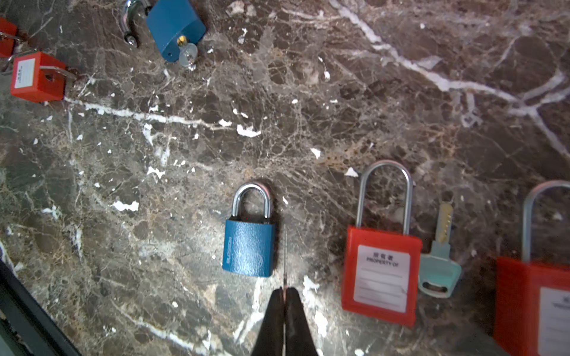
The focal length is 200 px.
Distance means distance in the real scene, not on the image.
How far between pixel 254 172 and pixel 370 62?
0.11 m

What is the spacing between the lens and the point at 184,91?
179 mm

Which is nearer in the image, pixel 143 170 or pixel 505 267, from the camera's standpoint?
pixel 505 267

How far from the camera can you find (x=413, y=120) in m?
0.13

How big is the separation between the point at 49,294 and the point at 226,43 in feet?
0.97

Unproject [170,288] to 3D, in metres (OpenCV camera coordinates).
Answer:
(-0.095, 0.084, 0.170)

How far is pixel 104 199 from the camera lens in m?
0.20

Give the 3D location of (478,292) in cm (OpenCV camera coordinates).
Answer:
(11.5, 6.0, 11.8)

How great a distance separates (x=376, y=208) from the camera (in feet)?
0.44

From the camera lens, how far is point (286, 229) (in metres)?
0.15

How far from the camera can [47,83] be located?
0.21 meters

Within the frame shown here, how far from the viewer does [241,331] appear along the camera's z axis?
0.500 feet

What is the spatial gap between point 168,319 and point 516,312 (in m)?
0.23

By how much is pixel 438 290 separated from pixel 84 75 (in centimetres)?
36.1

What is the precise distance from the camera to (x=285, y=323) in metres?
0.08

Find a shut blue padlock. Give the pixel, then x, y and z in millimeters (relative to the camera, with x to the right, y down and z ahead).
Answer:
(249,248), at (-23, 42, 140)

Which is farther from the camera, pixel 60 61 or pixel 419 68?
pixel 60 61

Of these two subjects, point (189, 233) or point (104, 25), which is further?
point (104, 25)
